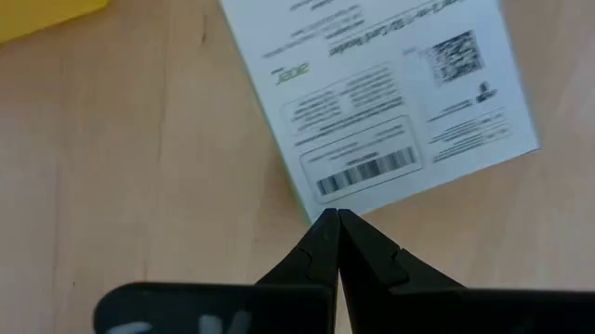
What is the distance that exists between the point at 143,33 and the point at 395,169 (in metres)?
0.114

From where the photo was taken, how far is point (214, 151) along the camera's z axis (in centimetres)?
12.9

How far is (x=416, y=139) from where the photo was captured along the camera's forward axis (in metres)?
0.106

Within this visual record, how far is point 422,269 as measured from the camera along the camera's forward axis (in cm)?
6.3

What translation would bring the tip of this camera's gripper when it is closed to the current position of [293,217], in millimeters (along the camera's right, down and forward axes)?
(-13, 2, 22)

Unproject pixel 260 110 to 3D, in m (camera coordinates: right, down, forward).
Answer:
(-0.016, -0.025, 0.124)

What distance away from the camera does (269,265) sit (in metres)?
0.137

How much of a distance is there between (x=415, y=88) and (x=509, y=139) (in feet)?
0.124

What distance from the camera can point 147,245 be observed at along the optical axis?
0.140 metres

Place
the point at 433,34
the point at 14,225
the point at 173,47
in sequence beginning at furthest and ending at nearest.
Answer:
the point at 14,225, the point at 173,47, the point at 433,34

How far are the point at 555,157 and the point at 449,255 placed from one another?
0.188ft

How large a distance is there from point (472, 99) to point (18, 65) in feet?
0.605

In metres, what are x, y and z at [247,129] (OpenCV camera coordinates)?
(-0.022, -0.017, 0.126)

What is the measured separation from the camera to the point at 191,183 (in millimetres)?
133

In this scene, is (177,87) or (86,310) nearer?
(177,87)

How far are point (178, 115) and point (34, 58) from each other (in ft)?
0.219

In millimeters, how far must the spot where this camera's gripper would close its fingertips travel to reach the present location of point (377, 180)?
24

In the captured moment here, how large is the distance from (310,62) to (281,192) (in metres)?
0.055

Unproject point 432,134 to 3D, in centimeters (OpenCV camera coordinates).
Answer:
(4.7, -1.2, 10.6)

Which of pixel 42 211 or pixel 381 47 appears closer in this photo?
pixel 381 47

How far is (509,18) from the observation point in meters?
0.111

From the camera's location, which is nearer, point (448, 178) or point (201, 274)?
point (448, 178)

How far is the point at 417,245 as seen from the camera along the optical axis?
0.130 metres

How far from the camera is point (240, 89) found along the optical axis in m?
0.124

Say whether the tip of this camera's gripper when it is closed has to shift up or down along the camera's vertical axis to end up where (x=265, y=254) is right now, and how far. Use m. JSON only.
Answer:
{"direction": "down", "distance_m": 0.019}

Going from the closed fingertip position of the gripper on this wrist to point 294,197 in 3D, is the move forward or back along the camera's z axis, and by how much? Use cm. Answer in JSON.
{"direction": "forward", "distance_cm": 2.0}

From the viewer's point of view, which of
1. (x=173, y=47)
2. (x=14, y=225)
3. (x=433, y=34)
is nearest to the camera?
(x=433, y=34)
